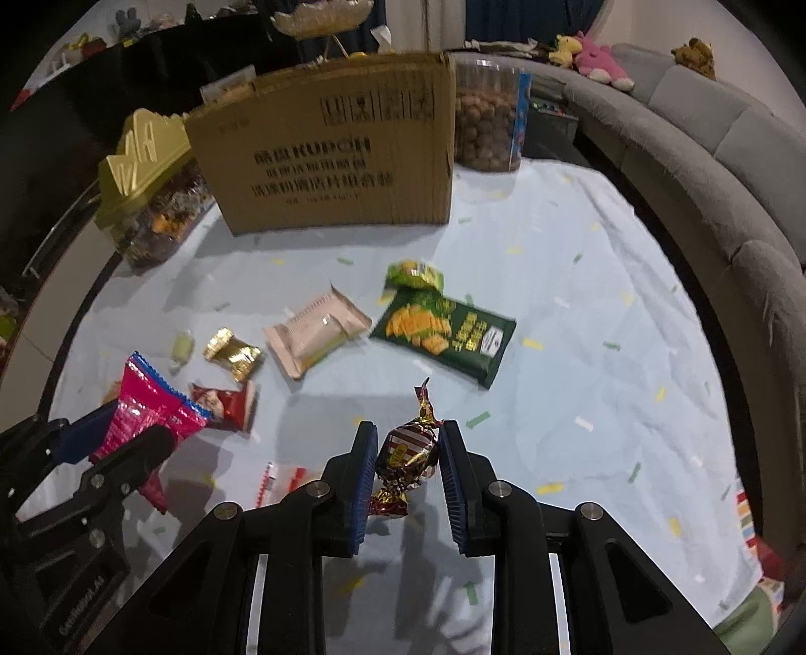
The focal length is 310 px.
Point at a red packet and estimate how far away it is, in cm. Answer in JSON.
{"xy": [224, 403], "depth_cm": 16.9}
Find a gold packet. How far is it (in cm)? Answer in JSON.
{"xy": [234, 350], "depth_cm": 19.9}
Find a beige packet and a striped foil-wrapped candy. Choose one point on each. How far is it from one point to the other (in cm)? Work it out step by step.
Beige packet: pixel (313, 335), depth ≈ 18.6 cm
Striped foil-wrapped candy: pixel (408, 454), depth ≈ 10.9 cm
Gap in the image plane ≈ 7.5 cm
Depth gap = 18.6 - 10.9 = 7.7 cm
Straight-line distance = sqrt(gap in the image plane^2 + depth gap^2) = sqrt(7.5^2 + 7.7^2) = 10.7 cm
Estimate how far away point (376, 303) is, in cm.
22.5
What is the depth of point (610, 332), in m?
0.201
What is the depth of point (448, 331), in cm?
19.6
